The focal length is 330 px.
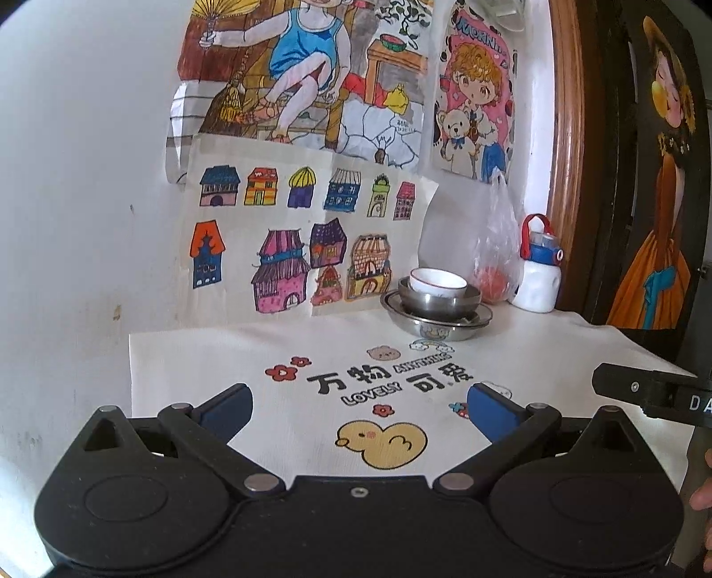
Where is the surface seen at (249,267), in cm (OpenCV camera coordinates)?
(-13.9, -4.9, 40.5)

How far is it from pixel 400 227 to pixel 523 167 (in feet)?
1.35

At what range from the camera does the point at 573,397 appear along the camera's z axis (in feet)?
1.04

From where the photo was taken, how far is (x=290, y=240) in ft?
1.39

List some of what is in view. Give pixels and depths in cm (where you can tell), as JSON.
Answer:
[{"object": "red fruit", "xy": [494, 281], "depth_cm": 58.8}, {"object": "white bowl", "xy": [436, 282]}, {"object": "white cloth", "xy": [284, 426], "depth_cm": 24.8}, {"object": "wide steel plate", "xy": [438, 323], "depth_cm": 41.3}, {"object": "red handle", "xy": [526, 238], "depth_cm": 59.2}]

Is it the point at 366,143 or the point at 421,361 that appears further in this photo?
the point at 366,143

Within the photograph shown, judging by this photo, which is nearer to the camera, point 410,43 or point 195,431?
point 195,431

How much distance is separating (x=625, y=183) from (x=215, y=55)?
103.0cm

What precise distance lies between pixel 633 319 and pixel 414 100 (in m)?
1.02

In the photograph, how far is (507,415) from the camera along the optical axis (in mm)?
103

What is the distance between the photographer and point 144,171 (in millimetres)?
292

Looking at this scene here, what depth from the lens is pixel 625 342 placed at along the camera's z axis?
1.600ft

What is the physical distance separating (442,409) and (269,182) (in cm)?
32.5

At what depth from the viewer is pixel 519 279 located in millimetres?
596

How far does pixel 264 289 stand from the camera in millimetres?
427

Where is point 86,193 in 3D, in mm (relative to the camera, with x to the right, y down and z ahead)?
(-300, -124, 258)

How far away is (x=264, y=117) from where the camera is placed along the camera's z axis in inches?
13.72

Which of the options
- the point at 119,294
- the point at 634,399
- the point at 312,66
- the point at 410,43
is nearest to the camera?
the point at 634,399
